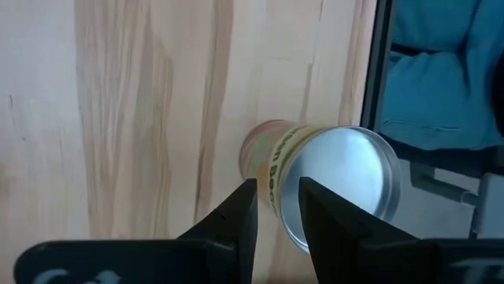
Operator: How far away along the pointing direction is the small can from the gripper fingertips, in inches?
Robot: 1.0 inches.
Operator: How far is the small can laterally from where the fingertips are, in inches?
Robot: 1.4 inches right.
